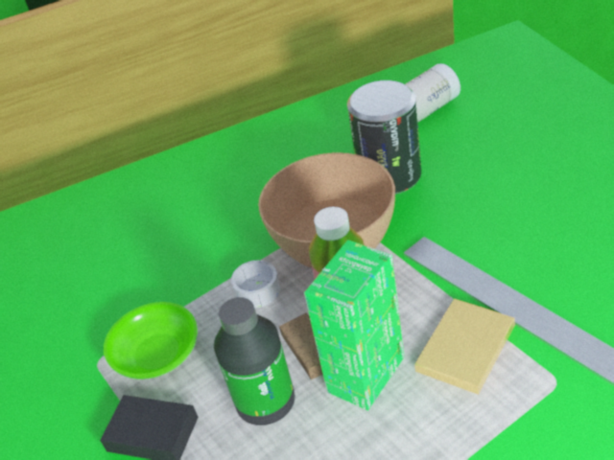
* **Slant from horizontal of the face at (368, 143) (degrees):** 90
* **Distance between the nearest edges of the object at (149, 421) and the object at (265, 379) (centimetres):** 3
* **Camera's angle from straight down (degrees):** 48
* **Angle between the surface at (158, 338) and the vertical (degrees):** 88
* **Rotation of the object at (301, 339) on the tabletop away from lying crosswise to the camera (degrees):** 63
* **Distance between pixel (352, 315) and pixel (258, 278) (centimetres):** 24
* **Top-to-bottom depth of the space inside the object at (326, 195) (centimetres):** 5
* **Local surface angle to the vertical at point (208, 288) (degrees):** 89
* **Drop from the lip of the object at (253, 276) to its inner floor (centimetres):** 2
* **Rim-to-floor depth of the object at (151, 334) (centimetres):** 2
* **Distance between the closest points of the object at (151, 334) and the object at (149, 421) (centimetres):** 2
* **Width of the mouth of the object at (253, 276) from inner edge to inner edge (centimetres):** 4
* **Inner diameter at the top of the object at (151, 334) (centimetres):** 9
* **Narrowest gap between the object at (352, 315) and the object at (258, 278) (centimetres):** 11
